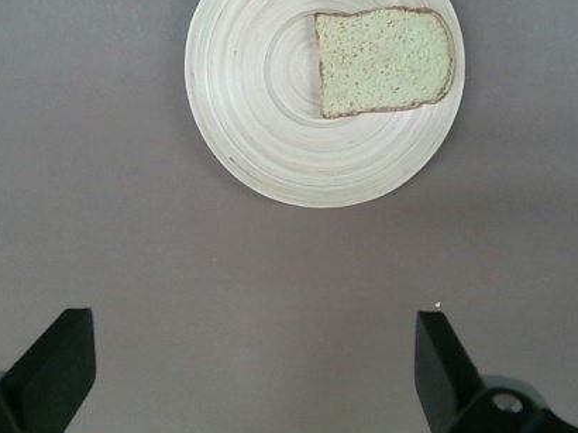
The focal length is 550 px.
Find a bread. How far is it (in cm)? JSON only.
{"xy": [386, 59], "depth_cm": 58.4}
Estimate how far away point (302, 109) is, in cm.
62.5
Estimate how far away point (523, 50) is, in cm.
61.8
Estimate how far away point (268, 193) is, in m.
0.62
